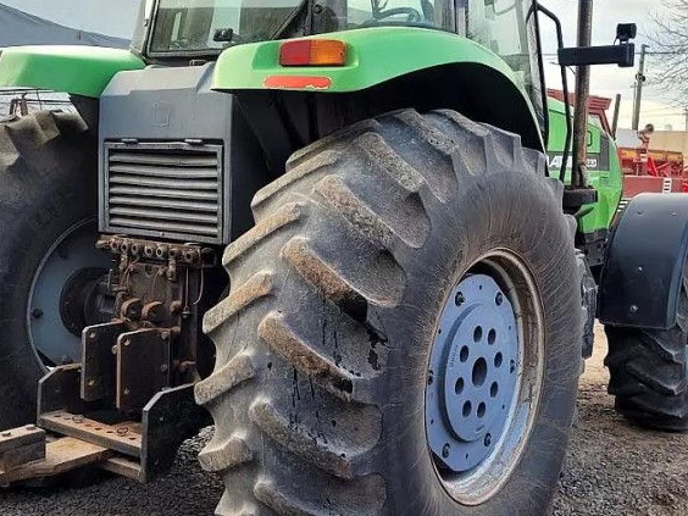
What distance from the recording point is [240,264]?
2.45 meters

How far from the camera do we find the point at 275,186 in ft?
8.38

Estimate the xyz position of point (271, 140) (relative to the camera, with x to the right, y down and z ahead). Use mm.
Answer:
(-239, -386, 2943)

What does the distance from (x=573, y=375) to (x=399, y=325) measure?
121cm

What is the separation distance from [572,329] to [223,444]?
155 centimetres

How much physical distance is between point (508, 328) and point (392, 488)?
0.92 m

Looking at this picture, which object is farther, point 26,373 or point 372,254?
point 26,373

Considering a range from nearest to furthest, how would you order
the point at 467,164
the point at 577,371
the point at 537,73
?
the point at 467,164 < the point at 577,371 < the point at 537,73

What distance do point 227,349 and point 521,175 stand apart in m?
1.22

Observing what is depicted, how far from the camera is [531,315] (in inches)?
128

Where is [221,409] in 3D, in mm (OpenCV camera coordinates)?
(-319, 393, 2351)

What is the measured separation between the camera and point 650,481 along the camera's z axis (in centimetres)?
417

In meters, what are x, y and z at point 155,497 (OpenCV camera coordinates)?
(-0.78, 0.99, 3.75)

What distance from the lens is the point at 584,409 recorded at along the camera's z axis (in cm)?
541

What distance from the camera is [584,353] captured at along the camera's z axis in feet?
12.4

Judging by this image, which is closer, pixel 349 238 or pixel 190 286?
pixel 349 238

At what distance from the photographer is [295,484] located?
2.28 metres

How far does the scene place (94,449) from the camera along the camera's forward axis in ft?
9.76

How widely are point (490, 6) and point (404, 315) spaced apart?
1.95 meters

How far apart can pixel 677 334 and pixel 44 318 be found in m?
3.19

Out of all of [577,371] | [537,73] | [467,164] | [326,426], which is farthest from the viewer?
[537,73]

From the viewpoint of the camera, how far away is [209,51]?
10.8 ft

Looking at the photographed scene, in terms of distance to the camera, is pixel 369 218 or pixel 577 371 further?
pixel 577 371
